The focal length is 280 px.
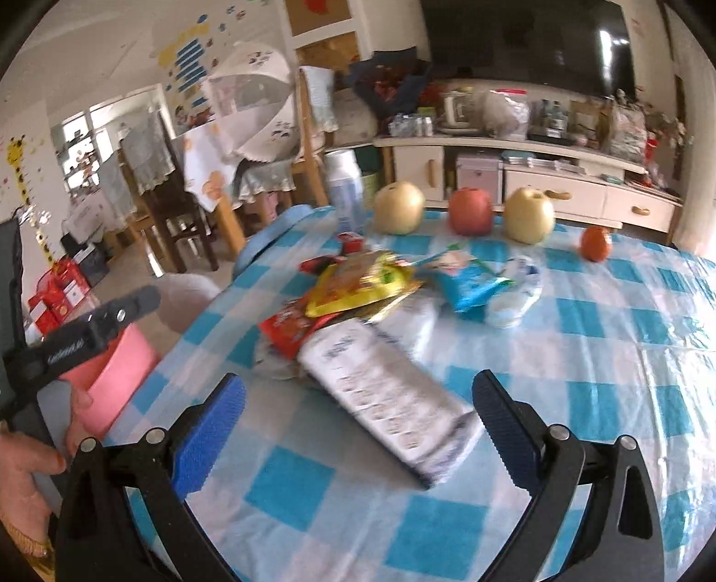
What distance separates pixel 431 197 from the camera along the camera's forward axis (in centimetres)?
134.9

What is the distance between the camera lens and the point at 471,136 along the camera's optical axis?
1.120m

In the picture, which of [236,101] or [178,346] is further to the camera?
[236,101]

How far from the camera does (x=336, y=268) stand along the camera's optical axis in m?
0.292

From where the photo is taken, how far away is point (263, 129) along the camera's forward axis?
108.0 cm

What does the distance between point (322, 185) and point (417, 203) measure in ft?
3.955

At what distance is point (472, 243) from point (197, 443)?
15.40 inches

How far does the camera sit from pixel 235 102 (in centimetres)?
106.5

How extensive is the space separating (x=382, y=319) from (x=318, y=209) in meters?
0.409

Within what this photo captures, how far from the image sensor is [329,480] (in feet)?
0.550

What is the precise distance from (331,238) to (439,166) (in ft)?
3.385

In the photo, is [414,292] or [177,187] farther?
[177,187]

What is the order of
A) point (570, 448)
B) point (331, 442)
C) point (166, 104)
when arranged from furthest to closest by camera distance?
point (166, 104)
point (331, 442)
point (570, 448)

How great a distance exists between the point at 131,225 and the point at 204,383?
190.3cm

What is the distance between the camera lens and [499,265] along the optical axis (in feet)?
1.067

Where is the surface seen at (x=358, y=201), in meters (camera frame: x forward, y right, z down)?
(0.422, 0.001, -0.138)

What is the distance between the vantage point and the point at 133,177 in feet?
3.542

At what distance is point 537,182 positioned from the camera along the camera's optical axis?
3.512ft

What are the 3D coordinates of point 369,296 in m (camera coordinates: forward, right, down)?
(0.251, 0.010, 0.005)

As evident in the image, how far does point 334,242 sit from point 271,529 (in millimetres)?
390

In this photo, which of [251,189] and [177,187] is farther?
[251,189]

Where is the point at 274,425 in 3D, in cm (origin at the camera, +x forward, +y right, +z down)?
(21.0, -7.0, 11.3)

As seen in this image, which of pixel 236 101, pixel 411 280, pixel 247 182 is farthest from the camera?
pixel 247 182
